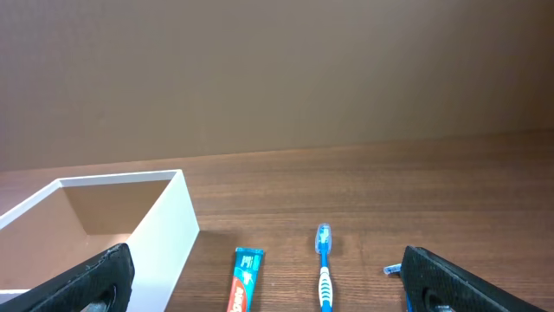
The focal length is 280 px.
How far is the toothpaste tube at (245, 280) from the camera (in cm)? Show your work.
Real span ≈ 2.4 cm
Opposite edges: (233, 279), (255, 282)
Apparent span = sqrt((255 - 233)^2 + (282 - 279)^2) = 22 px
Distance from the camera = focal length * real span / apparent span = 280 * 2.4 / 22 = 30.5 cm
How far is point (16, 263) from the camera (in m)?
0.324
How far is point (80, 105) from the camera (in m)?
0.618
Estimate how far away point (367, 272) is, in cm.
30.9
